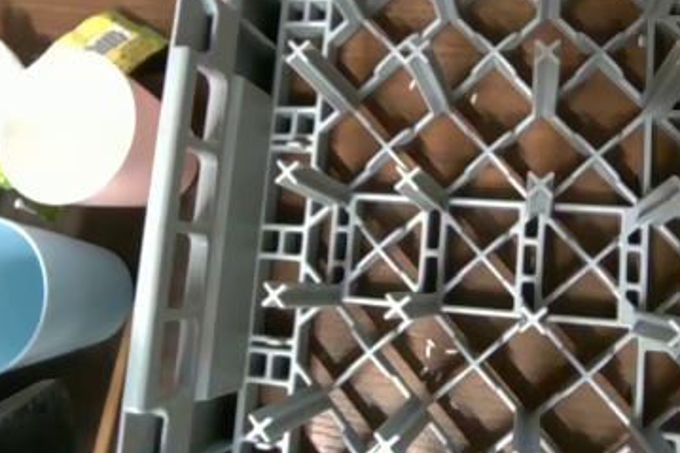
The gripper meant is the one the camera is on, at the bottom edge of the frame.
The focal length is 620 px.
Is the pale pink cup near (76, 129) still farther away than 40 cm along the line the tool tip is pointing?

no

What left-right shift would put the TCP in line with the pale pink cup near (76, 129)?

0.156 m to the left

